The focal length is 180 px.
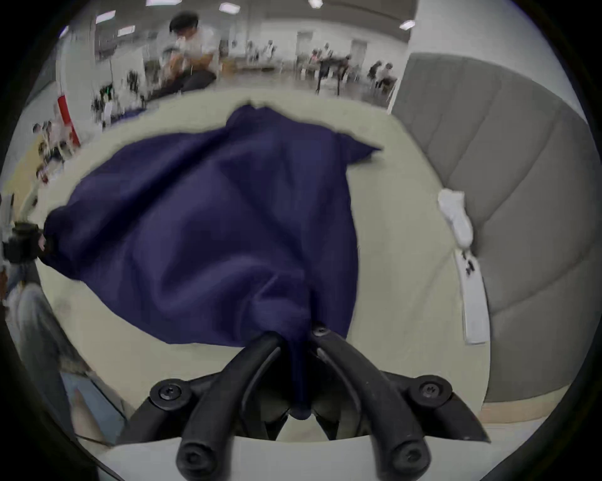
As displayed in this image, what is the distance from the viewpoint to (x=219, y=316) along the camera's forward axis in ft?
0.413

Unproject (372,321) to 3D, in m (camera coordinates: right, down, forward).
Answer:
(0.073, 0.082, 0.162)

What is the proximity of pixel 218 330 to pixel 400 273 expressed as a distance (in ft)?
0.672

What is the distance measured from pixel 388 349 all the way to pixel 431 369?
71mm

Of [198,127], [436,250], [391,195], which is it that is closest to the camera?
[436,250]

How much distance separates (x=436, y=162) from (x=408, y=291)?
0.411m

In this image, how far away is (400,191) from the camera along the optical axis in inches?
11.25

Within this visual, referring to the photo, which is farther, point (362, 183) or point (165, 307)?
point (362, 183)

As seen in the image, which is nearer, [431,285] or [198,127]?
[431,285]

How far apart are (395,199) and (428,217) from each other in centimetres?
6.9

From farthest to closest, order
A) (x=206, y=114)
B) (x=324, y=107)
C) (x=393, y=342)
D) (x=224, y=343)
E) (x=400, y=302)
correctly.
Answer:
(x=324, y=107) > (x=206, y=114) > (x=400, y=302) > (x=393, y=342) > (x=224, y=343)

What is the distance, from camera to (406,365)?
13.5 centimetres

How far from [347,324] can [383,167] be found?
0.314 m

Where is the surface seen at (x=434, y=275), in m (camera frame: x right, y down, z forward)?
(0.182, 0.047, 0.198)

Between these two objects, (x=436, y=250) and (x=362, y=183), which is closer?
(x=436, y=250)

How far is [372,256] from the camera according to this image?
204mm

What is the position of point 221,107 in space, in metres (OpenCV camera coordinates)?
(-0.275, -0.459, 0.462)

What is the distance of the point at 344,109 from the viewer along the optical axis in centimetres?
53.8

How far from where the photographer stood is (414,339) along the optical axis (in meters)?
0.151

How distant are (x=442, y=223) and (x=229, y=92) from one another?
98.4cm

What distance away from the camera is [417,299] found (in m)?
0.178

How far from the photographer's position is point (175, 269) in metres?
0.141

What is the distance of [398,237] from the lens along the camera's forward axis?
0.740ft
